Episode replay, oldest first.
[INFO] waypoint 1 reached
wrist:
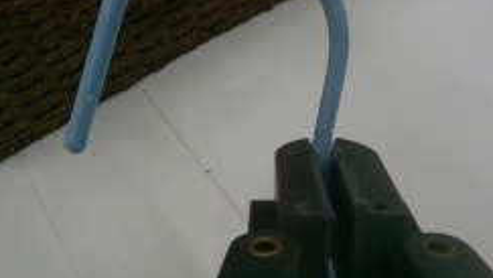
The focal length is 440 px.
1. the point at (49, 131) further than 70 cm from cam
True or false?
false
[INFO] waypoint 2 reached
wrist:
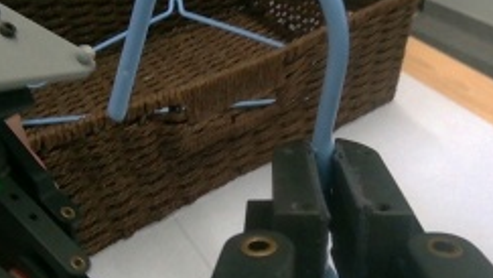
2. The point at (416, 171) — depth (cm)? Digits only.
36.7
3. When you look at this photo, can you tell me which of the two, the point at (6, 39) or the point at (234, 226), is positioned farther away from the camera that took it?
point at (234, 226)
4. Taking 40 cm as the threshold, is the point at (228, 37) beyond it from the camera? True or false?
true
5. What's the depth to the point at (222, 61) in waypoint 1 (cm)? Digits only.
32.2
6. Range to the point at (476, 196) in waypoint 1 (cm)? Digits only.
23.9
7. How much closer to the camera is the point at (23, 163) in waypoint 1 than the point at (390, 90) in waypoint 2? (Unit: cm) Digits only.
12.8
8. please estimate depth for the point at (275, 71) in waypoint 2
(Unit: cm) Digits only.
31.9
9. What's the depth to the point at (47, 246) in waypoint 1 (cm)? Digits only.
26.0
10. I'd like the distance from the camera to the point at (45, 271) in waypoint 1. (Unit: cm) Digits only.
25.2
